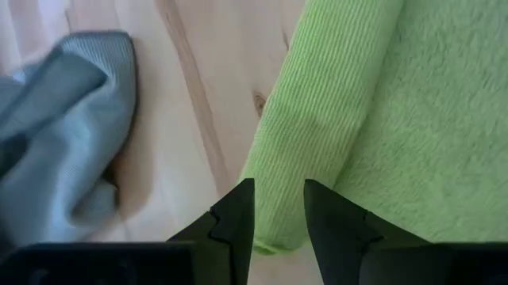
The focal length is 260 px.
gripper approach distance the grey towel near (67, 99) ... 9 cm.
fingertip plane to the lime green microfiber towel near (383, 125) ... 3 cm.
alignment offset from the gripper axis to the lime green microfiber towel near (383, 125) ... Right 6 cm, up 2 cm.
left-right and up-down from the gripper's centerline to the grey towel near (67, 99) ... Left 15 cm, up 2 cm.
